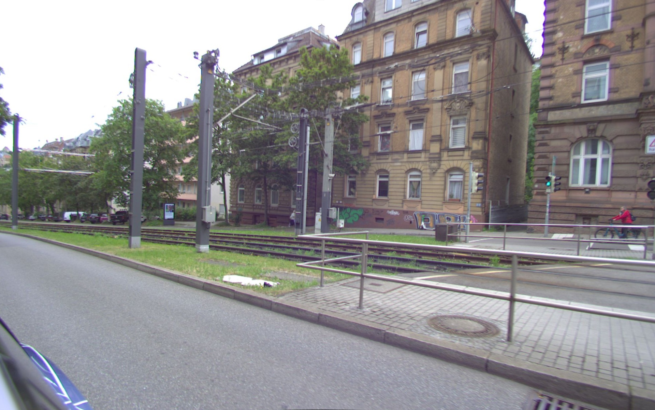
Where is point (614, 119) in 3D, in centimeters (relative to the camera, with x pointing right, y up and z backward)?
(1522, 425, -1772)

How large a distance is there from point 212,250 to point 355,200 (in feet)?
56.0

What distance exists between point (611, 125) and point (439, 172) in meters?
9.30

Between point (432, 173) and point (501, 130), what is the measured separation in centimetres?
636

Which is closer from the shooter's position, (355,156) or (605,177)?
(605,177)

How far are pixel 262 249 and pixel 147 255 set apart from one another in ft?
13.7

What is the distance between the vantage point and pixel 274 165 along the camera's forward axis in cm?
2834

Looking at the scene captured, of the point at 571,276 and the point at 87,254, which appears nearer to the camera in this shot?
the point at 571,276

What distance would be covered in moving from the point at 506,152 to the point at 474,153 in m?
6.38

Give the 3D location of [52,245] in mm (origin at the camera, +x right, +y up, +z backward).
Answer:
(-12365, -1864, -15607)

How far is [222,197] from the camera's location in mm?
45730

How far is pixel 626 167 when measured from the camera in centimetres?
1753

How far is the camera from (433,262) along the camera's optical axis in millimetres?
10090

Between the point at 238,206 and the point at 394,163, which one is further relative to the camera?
the point at 238,206

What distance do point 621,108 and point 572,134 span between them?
227 centimetres

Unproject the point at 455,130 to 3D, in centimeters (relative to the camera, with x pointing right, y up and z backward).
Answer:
(919, 495, -2350)

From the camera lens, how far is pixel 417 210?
2467 cm

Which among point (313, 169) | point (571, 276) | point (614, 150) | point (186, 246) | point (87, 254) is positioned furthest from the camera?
point (313, 169)

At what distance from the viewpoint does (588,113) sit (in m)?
18.5

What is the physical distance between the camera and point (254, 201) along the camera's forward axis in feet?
121

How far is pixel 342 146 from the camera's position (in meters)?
22.8

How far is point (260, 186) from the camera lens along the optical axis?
35938 millimetres

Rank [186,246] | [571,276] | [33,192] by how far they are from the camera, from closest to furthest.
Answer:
[571,276]
[186,246]
[33,192]
